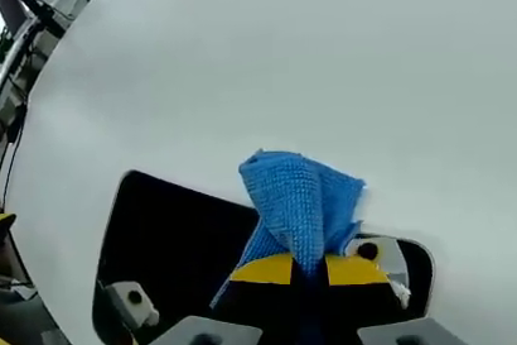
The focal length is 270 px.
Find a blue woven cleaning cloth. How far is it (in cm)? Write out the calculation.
Position in the image: (303, 201)
Edge pixels: (291, 254), (304, 156)
Size in the image = √((304 - 291)² + (254 - 156)²) = 99 px
Real size ≈ 4.1 cm
Distance = focal length · real size / size in the image = 270 · 4.1 / 99 = 11.2 cm
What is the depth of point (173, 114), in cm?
20.7
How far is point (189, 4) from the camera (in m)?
0.286
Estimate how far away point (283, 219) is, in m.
0.103
